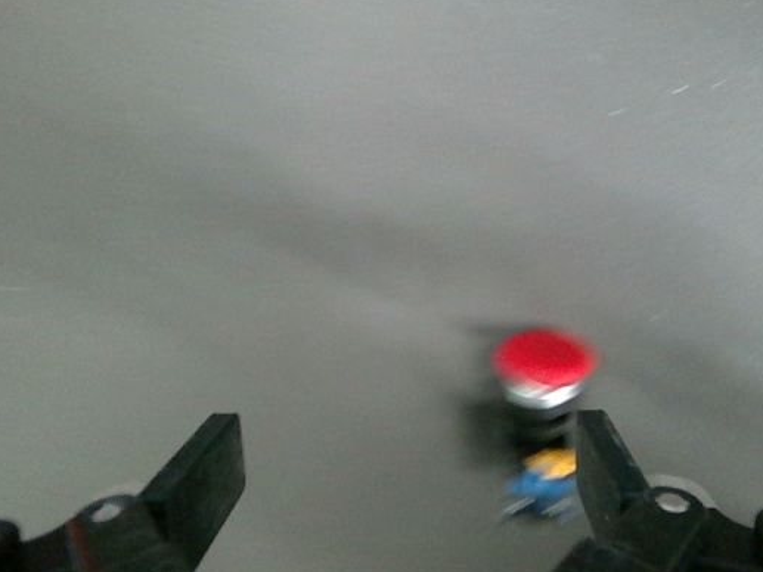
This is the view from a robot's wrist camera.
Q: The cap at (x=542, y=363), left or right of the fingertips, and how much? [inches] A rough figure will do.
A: Right 2 in
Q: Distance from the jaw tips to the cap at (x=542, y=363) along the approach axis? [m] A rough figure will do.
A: 0.07 m
